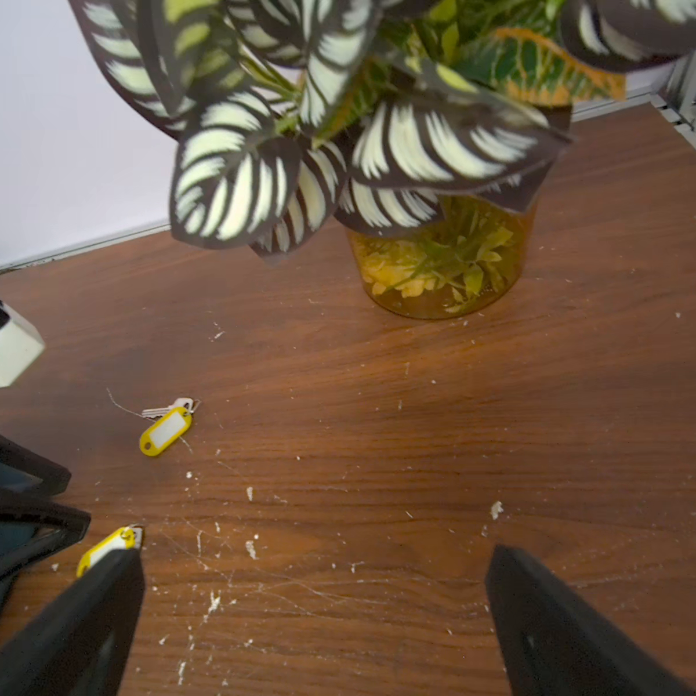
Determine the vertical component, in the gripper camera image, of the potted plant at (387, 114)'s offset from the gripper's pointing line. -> Up by 9.5 centimetres.
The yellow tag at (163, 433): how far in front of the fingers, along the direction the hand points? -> 21.2 centimetres.
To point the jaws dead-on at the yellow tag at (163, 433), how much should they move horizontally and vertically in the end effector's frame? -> Left by 12.7 centimetres, down by 12.5 centimetres.
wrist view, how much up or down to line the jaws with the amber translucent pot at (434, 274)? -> Up by 0.6 centimetres.
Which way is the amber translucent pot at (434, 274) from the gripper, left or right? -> Right.
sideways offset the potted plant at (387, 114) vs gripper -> Right by 2.1 centimetres.
